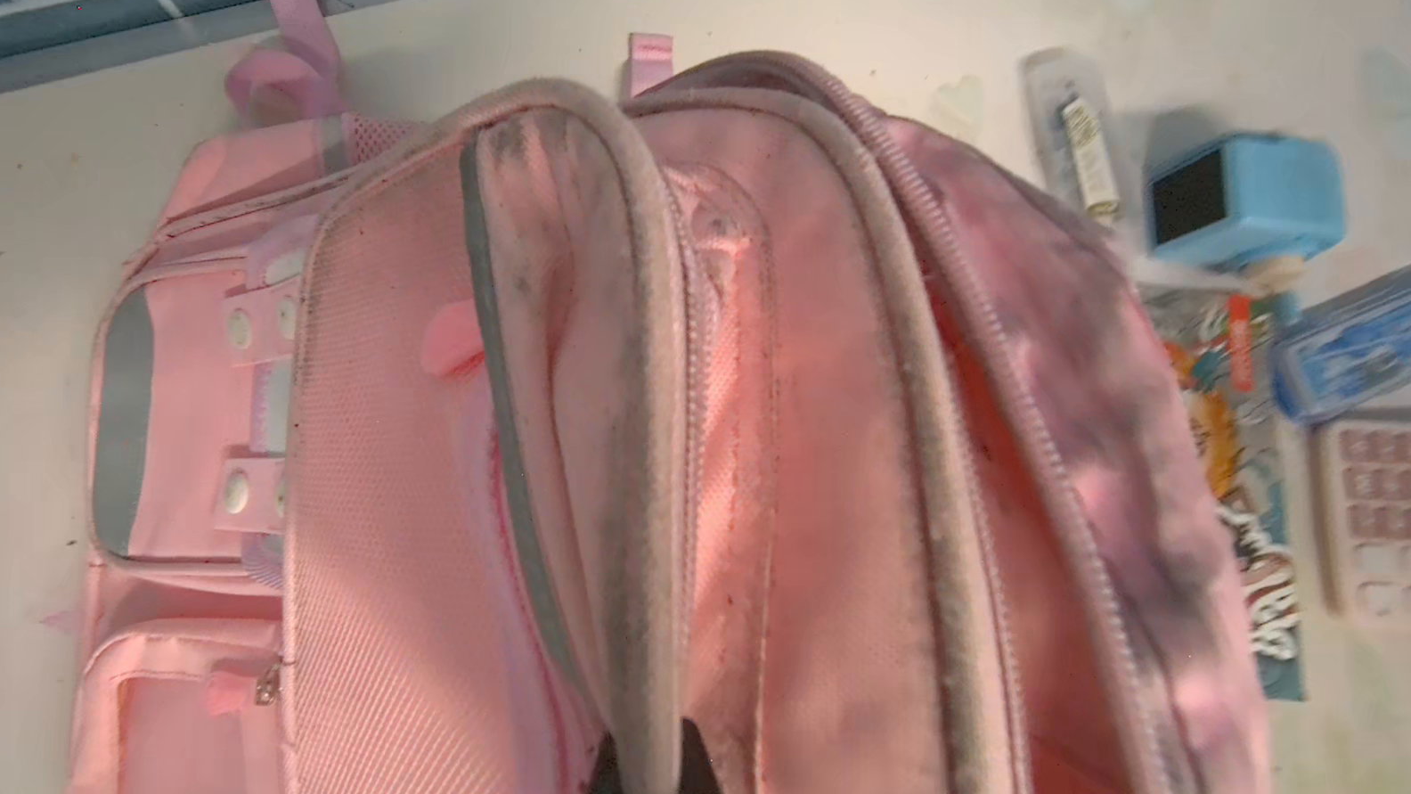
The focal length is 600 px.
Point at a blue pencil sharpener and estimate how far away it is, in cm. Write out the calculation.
Position in the image: (1243, 201)
Edge pixels: (1235, 134), (1253, 263)
Size in pixels = √((1253 − 1235)² + (263 − 134)²) = 130 px
Real size ≈ 7.5 cm
Distance from the camera = focal length × real size / size in pixels = 600 × 7.5 / 130 = 34.6 cm
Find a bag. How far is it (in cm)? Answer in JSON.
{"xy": [648, 502], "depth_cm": 7.4}
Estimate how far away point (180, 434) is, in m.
0.265
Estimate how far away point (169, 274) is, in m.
0.270
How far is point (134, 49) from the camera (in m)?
0.353
